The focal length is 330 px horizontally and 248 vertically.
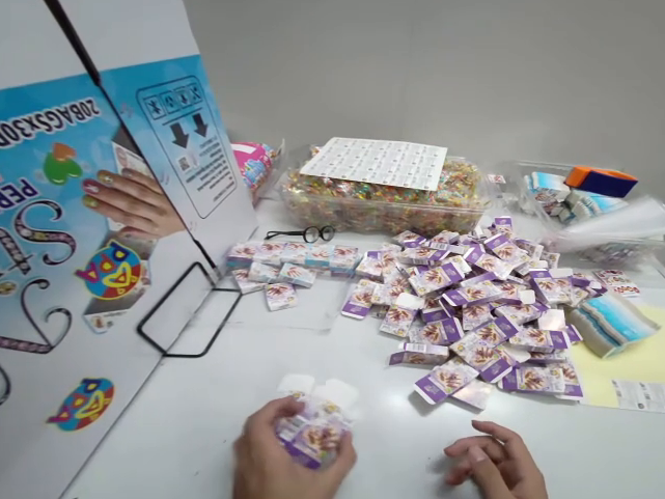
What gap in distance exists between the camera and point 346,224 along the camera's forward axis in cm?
72.5

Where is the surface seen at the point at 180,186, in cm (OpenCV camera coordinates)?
(-18.6, -10.7, 49.4)

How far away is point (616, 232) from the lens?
508 millimetres

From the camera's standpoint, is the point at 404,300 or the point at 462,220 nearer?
the point at 404,300

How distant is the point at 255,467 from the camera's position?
271 mm

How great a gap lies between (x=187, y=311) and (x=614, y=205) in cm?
86.8

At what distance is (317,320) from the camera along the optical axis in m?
0.521

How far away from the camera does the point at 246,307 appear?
56.1 centimetres

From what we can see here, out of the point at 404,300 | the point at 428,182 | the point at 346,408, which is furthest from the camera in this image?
the point at 428,182

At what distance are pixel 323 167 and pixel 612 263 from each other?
0.663 m

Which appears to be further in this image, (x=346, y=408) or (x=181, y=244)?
(x=181, y=244)

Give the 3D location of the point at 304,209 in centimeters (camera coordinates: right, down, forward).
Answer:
(-4.7, -10.3, 68.1)

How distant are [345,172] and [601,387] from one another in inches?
25.35

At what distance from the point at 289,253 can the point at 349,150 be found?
0.347 metres

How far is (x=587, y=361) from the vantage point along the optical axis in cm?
40.5

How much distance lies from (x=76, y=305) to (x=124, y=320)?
0.065 m

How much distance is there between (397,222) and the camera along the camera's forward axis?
2.242ft

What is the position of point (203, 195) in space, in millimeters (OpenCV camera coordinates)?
(-178, -102, 547)

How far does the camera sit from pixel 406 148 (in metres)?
0.720

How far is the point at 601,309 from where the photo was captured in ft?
1.398

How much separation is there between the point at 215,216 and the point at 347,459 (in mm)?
473

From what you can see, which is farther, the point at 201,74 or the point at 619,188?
the point at 619,188

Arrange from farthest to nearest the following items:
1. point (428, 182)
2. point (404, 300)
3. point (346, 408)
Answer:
point (428, 182) → point (404, 300) → point (346, 408)
